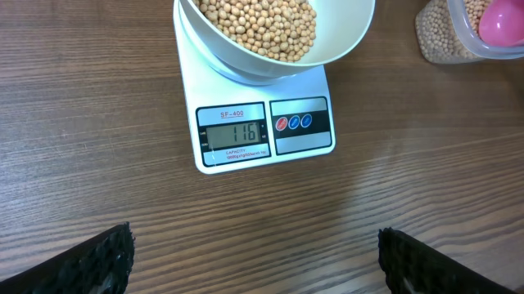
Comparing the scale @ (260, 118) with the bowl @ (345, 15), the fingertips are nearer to the scale.
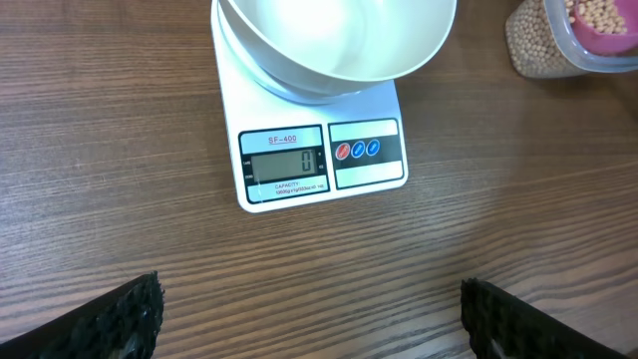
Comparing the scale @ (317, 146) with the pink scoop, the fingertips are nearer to the scale.
